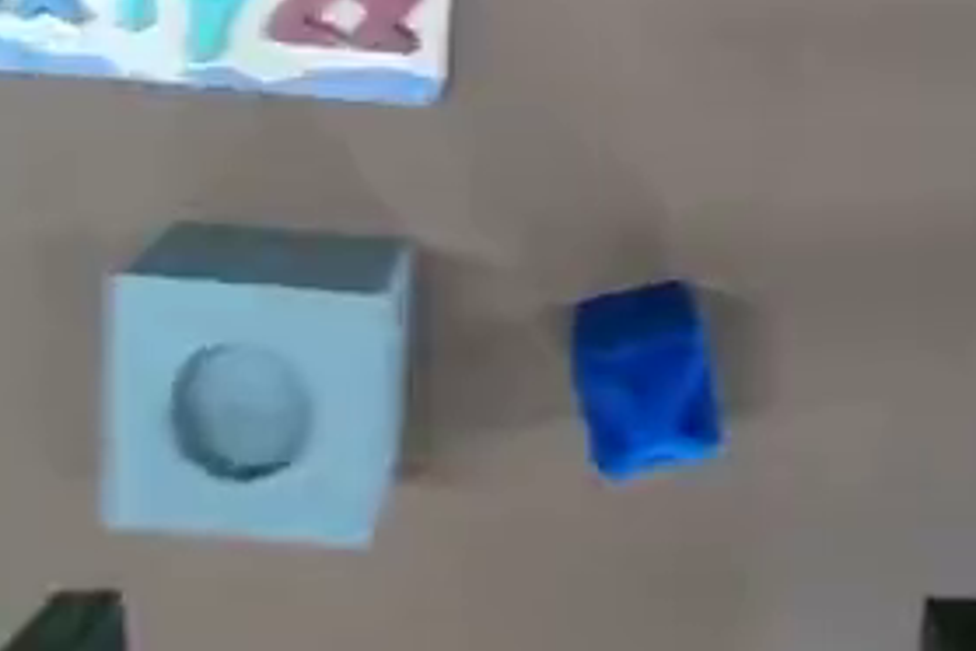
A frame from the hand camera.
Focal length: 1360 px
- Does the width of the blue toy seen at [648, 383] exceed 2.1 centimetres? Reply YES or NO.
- YES
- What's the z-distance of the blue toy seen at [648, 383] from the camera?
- 46.6 centimetres
